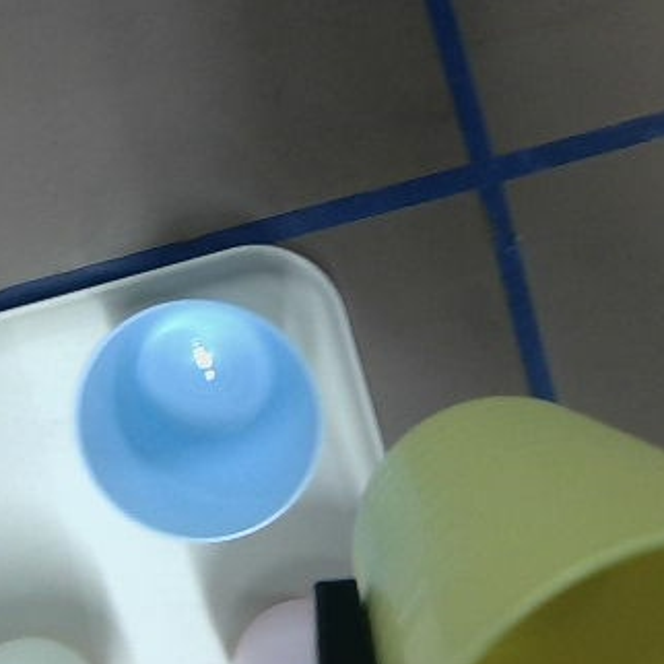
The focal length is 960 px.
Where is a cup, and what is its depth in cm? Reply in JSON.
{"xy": [198, 411], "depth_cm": 35.5}
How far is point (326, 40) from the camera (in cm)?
36.6
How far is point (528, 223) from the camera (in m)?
0.382
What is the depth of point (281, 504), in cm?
31.0
